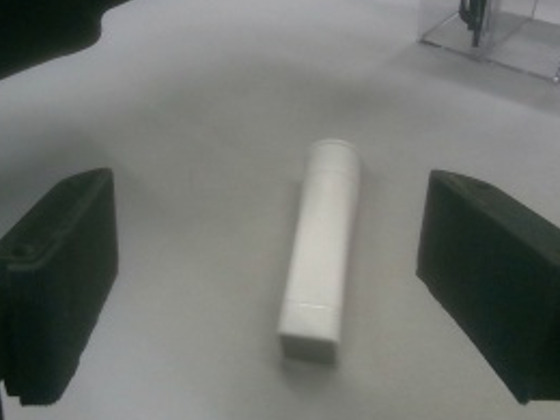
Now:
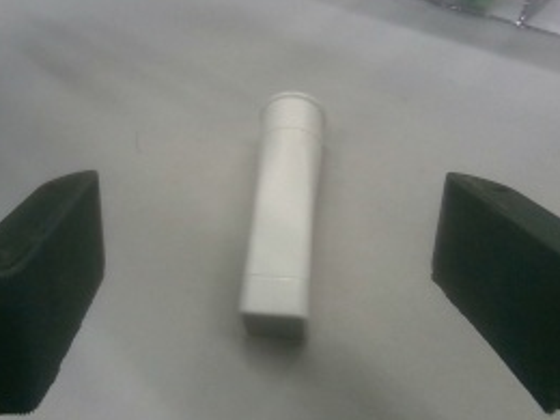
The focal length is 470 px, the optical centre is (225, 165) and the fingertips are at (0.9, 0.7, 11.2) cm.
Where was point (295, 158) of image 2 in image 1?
[333, 198]
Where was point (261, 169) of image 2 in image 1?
[302, 207]
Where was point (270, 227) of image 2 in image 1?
[307, 258]
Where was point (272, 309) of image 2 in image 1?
[306, 331]
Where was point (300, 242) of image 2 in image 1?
[334, 273]
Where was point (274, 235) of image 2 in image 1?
[311, 266]
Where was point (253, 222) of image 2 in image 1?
[292, 254]
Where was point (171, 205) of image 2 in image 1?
[221, 238]
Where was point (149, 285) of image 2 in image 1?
[199, 308]
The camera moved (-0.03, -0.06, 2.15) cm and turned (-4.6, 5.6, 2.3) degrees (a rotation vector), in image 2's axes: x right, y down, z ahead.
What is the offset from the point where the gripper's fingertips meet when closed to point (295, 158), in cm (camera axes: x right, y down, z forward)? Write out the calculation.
Match in image 1: (333, 198)
Lens distortion: small
Without the rotation = (333, 198) rotated by (4.6, -5.6, -2.3) degrees = (286, 157)
Shift in x = 286 - 295 = -9 px, too small to triangulate
Depth by eye ~ 16.2 cm
Right of the camera = (x - centre x) * depth / focal length = (295 - 225) * 16.2 / 470 = 2.4 cm
Down from the camera = (y - centre y) * depth / focal length = (158 - 165) * 16.2 / 470 = -0.2 cm
From the fingertips = (right, down, depth) - fingertips = (2.4, -0.2, 16.2) - (0.9, 0.7, 11.2) = (1.5, -0.9, 5.0) cm
Between the fingers? no
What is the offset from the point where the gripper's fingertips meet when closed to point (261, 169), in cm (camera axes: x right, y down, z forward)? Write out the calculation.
Match in image 1: (302, 207)
Lens distortion: small
Without the rotation = (302, 207) rotated by (4.6, -5.6, -2.3) degrees = (256, 167)
Shift in x = 256 - 261 = -5 px, too small to triangulate
Depth by eye ~ 16.4 cm
Right of the camera = (x - centre x) * depth / focal length = (261 - 225) * 16.4 / 470 = 1.3 cm
Down from the camera = (y - centre y) * depth / focal length = (169 - 165) * 16.4 / 470 = 0.1 cm
From the fingertips = (right, down, depth) - fingertips = (1.3, 0.1, 16.4) - (0.9, 0.7, 11.2) = (0.4, -0.6, 5.2) cm
Between the fingers? no
